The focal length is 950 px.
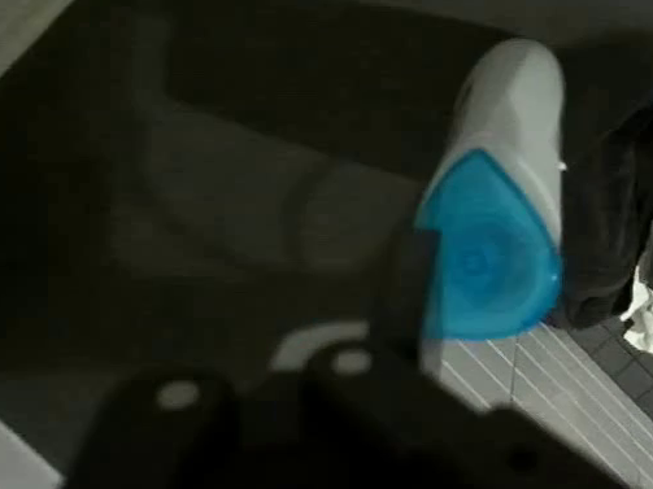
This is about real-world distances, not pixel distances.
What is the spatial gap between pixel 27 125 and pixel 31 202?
38mm

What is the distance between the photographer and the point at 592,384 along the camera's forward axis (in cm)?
143.3

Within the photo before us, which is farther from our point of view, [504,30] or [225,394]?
[504,30]

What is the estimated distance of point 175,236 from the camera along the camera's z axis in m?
0.48

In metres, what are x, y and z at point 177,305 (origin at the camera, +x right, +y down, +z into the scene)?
(-0.069, 0.028, 0.487)

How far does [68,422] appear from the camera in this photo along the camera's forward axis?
1.722 ft

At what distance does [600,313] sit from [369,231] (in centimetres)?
103.2

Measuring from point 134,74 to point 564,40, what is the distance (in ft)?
0.65

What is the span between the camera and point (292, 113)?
0.45 metres

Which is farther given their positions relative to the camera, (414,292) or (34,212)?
(34,212)

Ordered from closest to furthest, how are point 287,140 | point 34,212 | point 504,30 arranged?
1. point 504,30
2. point 287,140
3. point 34,212

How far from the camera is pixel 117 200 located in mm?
478

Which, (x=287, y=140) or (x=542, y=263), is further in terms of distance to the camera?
(x=287, y=140)

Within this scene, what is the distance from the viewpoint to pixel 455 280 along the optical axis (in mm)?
238

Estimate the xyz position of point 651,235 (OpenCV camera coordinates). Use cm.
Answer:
(47.4, -1.0, 134.7)

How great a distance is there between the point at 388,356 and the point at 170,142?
0.36m

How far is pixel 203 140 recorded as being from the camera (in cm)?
45.9

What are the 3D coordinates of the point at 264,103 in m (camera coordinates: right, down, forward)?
(-0.028, -0.065, 0.447)

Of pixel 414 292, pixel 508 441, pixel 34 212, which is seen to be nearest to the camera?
pixel 508 441

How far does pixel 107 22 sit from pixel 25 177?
8.6cm

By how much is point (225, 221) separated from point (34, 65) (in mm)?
111

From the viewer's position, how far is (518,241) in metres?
0.23

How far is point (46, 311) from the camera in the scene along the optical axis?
1.659 feet
